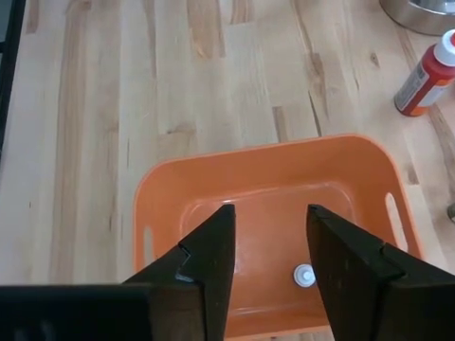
Q: hand lined up w/ the orange tray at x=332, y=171 to within 0.043 m? Reply YES or NO.
A: NO
Q: In the approach direction, what's the distance between the fingertips and the orange tray (meters)? Digits only.
A: 0.177
